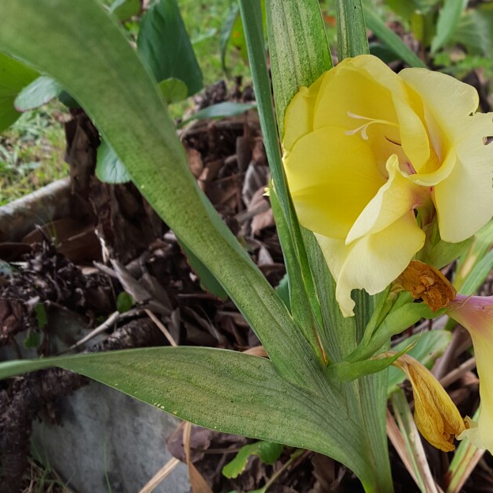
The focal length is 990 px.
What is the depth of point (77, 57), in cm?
35.7
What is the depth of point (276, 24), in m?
0.437
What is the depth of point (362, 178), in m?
0.416
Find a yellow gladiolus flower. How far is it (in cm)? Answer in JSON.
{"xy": [387, 167], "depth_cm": 39.1}
